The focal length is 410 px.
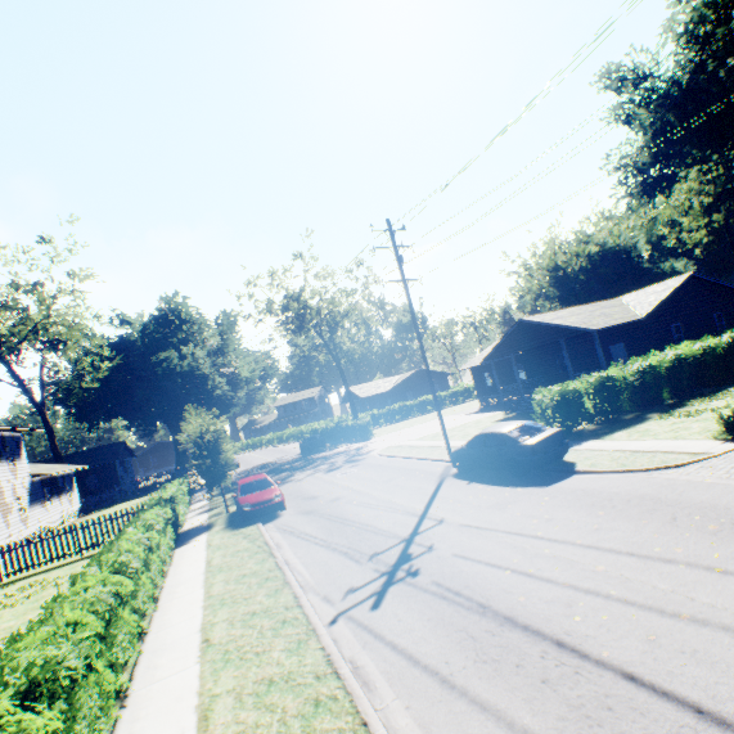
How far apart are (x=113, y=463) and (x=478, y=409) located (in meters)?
41.5

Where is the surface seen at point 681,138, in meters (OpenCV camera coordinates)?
(30.74, -22.17, 40.10)

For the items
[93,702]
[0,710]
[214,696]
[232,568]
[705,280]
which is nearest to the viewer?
[0,710]

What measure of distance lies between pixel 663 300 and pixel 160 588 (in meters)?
31.3

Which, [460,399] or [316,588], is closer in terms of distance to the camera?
[316,588]

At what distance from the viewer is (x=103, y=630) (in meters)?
6.32

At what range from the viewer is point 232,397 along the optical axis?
70262 millimetres

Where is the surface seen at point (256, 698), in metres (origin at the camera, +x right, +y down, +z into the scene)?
(-1.56, 4.72, 5.70)

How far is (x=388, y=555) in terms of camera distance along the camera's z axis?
9863 millimetres

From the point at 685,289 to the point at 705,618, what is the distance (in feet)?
101

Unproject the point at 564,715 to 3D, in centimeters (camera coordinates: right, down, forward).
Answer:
(213, 374, 421)

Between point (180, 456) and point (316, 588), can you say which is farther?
point (180, 456)

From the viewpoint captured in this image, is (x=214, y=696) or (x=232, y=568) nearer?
(x=214, y=696)

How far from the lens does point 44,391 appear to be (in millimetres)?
44821

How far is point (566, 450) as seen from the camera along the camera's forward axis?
13.5 metres

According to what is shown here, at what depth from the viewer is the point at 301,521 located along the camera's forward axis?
15.5 metres

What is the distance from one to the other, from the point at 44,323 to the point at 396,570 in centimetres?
4563

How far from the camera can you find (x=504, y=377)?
132 ft

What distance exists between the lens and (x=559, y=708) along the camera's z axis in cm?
430

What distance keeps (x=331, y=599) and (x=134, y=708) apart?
3.59m

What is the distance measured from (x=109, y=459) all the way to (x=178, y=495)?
3455 centimetres

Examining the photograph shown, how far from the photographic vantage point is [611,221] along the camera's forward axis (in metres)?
69.9

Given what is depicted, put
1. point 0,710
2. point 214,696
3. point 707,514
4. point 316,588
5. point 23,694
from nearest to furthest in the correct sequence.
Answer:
point 0,710, point 23,694, point 214,696, point 707,514, point 316,588
